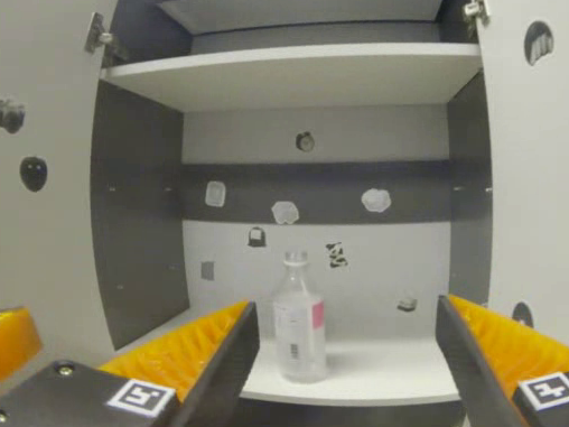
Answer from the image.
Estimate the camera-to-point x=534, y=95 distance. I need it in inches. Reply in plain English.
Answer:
7.9 inches, roughly.
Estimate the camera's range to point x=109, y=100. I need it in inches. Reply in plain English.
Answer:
About 17.2 inches.
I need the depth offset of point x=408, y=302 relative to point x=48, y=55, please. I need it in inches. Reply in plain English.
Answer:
Depth difference is 13.5 inches.
